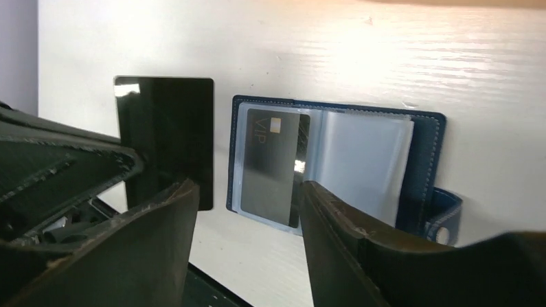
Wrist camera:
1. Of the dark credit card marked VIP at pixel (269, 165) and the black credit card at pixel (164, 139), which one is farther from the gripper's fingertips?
dark credit card marked VIP
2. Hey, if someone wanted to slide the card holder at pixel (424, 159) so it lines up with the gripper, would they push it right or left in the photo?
left
